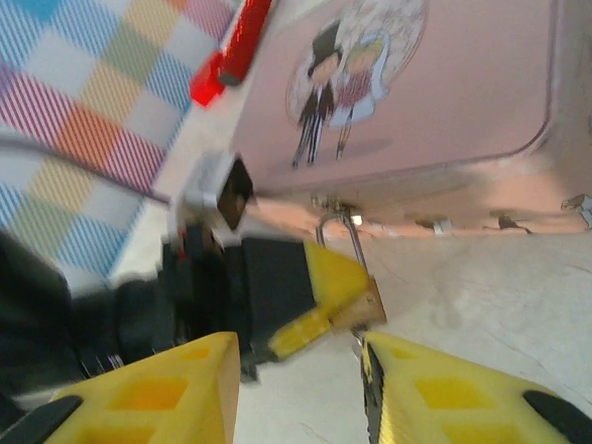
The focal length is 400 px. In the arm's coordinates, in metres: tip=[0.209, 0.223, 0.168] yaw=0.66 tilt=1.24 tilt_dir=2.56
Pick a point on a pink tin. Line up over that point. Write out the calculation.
Pink tin: pixel (431, 101)
Going straight down, the gripper lands at: (446, 399)
Offset right in the picture ≈ 0.028 m (measured parallel to the ground, though from here the point appears left of the landing spot)
Offset up in the picture ≈ 0.130 m
Picture right, in the arm's axes = (cos(yaw), sin(yaw)) = (cos(0.66), sin(0.66)) = (0.790, 0.613)
Picture up, in the arm's axes = (-sin(yaw), cos(yaw)) = (-0.613, 0.790)
Move = offset right × picture right + offset up × picture up = 0.028 × (0.790, 0.613) + 0.130 × (-0.613, 0.790) = (-0.058, 0.120) m
Goal = tip + move = (0.209, 0.223) + (-0.058, 0.120) = (0.151, 0.343) m
Length of the move = √((-0.058)² + 0.120²) = 0.133 m
Lined up before moving (within 0.02 m)? 0.133 ≥ 0.02, so no
